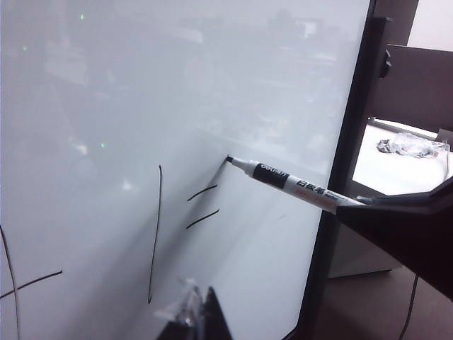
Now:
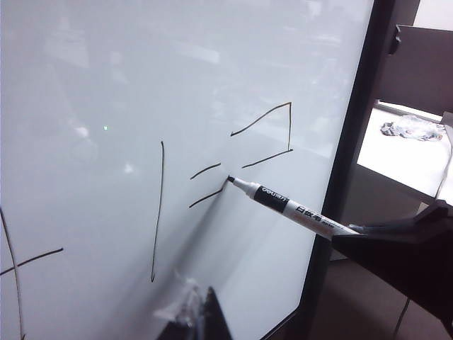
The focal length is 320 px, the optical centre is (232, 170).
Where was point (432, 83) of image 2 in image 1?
[424, 100]
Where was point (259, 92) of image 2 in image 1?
[256, 111]
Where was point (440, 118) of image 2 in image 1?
[436, 135]
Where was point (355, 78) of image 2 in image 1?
[349, 96]
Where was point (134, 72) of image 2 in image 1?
[133, 93]
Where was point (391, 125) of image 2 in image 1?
[387, 142]
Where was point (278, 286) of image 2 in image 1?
[277, 305]
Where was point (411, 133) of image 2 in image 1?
[407, 150]
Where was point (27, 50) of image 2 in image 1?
[28, 72]
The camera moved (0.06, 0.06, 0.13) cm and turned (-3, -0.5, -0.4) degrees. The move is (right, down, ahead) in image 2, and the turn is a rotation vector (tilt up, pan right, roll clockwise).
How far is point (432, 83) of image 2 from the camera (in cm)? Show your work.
In image 1: (424, 100)
Lens distortion: small
Without the rotation = (424, 100) rotated by (3, 0.5, 0.4) degrees = (431, 83)
Parallax in x = 431 - 432 = -1 px, too small to triangulate
Depth ≈ 133.1 cm
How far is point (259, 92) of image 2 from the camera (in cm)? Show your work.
In image 1: (256, 111)
Lens distortion: small
Without the rotation = (256, 111) rotated by (3, 0.5, 0.4) degrees = (260, 94)
Parallax in y = 94 - 92 = 2 px, too small to triangulate
Depth ≈ 28.0 cm
